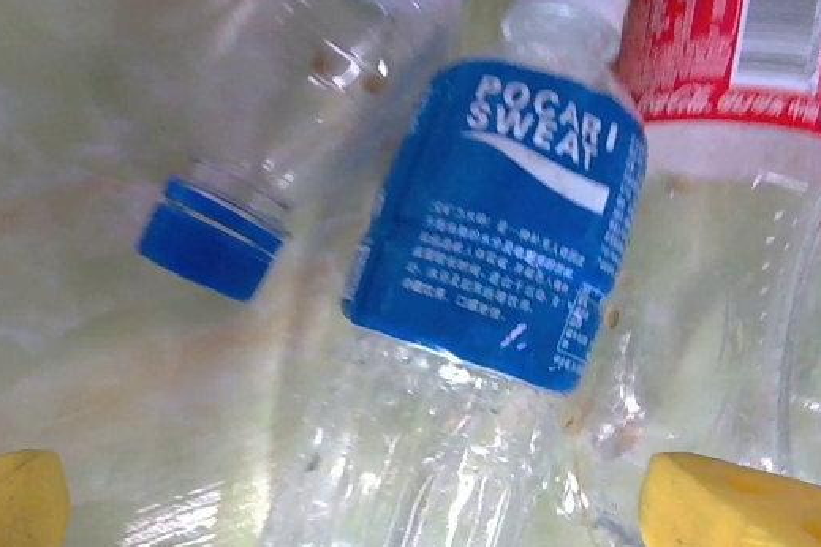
Which way do you tap the blue-labelled bottle @ (503, 220), right or left in this view, to close the gap between it and the blue cap @ (212, 234)? left
Sweeping the red-labelled bottle @ (742, 45) farther from the blue-labelled bottle @ (503, 220): fingers go on which side of the red-labelled bottle @ (742, 45), right or left, in the camera view? left
Relative to the gripper in the camera image, which side does the red-labelled bottle @ (742, 45) occupy, left or right? right
A crop window starts centred on the image; to move it farther from the blue cap @ (212, 234), should it slide left or right? right
